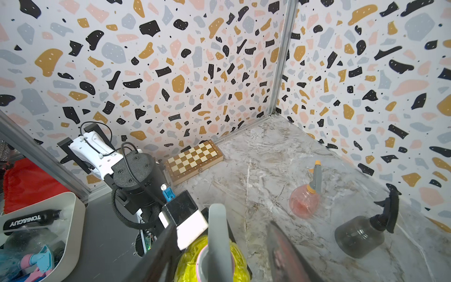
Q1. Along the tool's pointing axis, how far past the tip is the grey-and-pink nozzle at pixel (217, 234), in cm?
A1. 0.6 cm.

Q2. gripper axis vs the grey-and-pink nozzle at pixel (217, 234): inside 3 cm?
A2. Yes.

